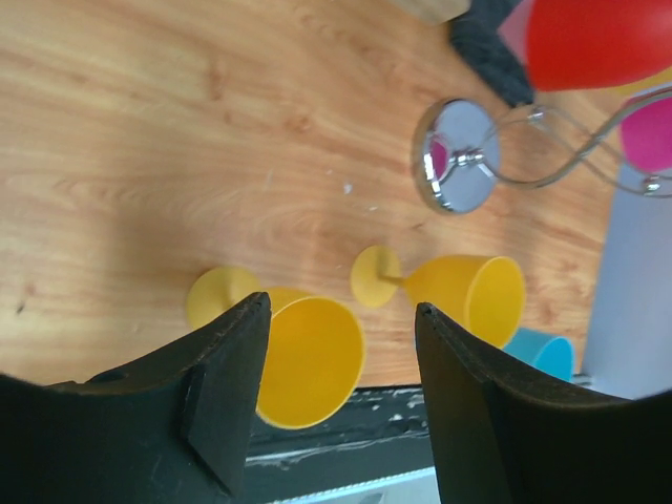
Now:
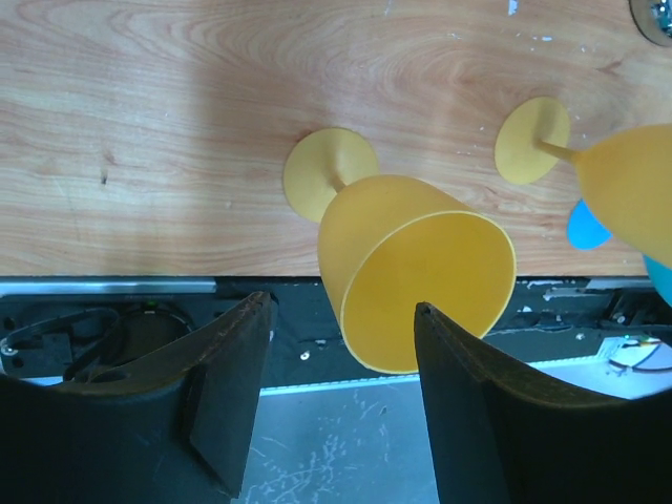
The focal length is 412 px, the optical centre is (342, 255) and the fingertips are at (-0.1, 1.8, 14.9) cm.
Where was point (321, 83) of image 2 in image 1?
[218, 233]
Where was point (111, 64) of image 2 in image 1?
[51, 216]
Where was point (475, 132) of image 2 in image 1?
[334, 270]
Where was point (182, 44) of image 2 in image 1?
[111, 203]
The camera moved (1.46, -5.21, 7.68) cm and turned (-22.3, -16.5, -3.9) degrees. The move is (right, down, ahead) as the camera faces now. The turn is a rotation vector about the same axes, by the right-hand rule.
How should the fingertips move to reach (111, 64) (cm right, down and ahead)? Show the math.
Match in image 1: (51, 216)
Lens distortion: small
Corrected for the turn = (51, 216) rotated by (22.3, 16.5, 3.9) degrees = (189, 41)
Shift in x = 189 - 111 = 78 px
Pixels from centre = 189 - 342 = -153 px
Depth = (focal length * move right - pixels from centre * move ahead) / shift = (412 * 1.46 - (-153) * 7.68) / 78 = (601.52 - (-1175.04)) / 78 = 1776.56 / 78 = 22.8 cm
Right of the camera ≈ -13.0 cm
Down from the camera ≈ -10.8 cm
From the fingertips = (right, down, depth) - fingertips = (-13.0, -10.8, 22.8) - (-0.1, 1.8, 14.9) = (-12.9, -12.6, 7.9) cm
Would closing now pinch that exact spot? no
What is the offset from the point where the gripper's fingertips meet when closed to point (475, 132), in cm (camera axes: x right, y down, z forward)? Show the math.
Match in image 1: (334, 270)
Lens distortion: small
Corrected for the turn = (334, 270) rotated by (22.3, 16.5, 3.9) degrees = (465, 103)
Shift in y = 103 - 132 = -29 px
Pixels from centre = 103 - 255 = -152 px
Depth = (focal length * move down - pixels from centre * move ahead) / shift = (412 * (-5.21) - (-152) * 7.68) / (-29) = (-2146.52 - (-1167.36)) / (-29) = -979.16 / (-29) = 33.8 cm
Right of the camera = (x - centre x) * depth / focal length = (475 - 342) * 33.8 / 412 = 10.9 cm
Down from the camera = (y - centre y) * depth / focal length = (132 - 255) * 33.8 / 412 = -10.1 cm
From the fingertips = (right, down, depth) - fingertips = (10.9, -10.1, 33.8) - (-0.1, 1.8, 14.9) = (11.0, -11.9, 18.9) cm
Would closing now pinch that exact spot? no
